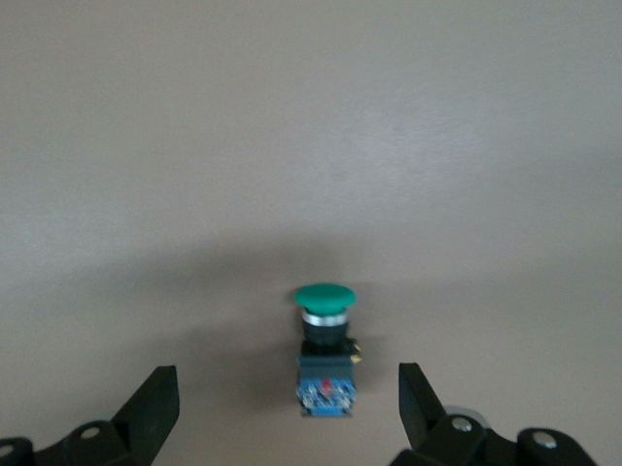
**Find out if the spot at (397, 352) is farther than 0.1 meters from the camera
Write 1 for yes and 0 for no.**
1

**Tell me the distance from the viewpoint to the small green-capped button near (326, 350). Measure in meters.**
Roughly 0.234 meters.

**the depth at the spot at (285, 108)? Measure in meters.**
Roughly 0.244 meters.

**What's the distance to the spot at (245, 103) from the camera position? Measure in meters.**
Roughly 0.244 meters.

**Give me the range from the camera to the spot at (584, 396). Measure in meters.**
Roughly 0.257 meters.

